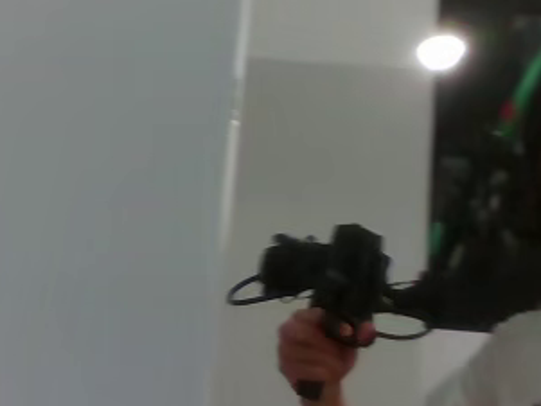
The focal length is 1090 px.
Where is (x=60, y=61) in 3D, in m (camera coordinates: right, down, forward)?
(-0.186, -0.125, 0.964)

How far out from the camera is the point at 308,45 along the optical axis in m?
2.137

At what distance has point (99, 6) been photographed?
0.986 m

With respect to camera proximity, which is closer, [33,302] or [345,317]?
[33,302]

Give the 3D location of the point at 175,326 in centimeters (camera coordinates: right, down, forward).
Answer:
(-7.7, 10.0, 88.5)

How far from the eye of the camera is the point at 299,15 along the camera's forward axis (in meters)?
2.164

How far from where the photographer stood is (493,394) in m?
1.179

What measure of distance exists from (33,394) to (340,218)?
1184 mm

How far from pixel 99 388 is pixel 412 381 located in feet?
3.473

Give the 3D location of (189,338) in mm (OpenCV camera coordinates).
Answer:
(-65, 110, 882)

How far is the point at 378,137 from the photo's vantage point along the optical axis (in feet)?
6.752

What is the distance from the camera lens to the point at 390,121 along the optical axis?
2071 mm

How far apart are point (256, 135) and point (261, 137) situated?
11 millimetres

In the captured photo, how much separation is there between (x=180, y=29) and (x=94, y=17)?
7.9 cm

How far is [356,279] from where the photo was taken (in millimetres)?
1043

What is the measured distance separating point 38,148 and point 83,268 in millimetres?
118

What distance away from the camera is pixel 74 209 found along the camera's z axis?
0.915 meters

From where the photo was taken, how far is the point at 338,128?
6.780 feet

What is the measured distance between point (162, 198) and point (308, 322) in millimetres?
227
